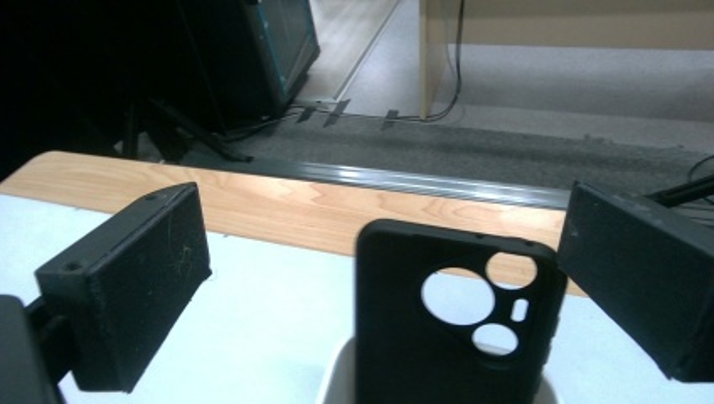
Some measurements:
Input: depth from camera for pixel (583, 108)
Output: 1.48 m
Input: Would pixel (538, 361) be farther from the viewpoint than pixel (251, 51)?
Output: no
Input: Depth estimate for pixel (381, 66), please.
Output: 1.87 m
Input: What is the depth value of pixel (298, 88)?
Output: 1.80 m
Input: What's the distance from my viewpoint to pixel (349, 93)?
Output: 1.74 m
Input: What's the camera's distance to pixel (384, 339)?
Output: 0.17 m
